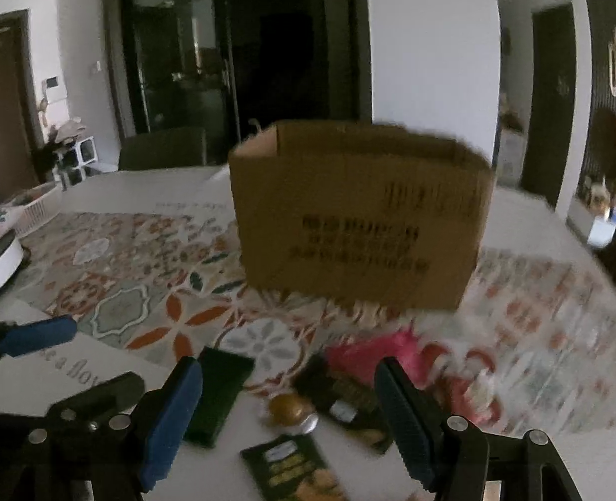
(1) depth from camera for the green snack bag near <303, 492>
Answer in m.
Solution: 0.145 meters
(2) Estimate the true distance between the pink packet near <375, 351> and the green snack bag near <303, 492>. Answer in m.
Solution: 0.122 meters
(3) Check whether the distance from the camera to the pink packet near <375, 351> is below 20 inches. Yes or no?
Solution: yes
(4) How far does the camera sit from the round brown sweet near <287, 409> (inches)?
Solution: 7.7 inches
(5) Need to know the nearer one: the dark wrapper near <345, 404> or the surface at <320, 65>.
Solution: the dark wrapper near <345, 404>
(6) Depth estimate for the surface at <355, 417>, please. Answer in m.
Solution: 0.189 meters
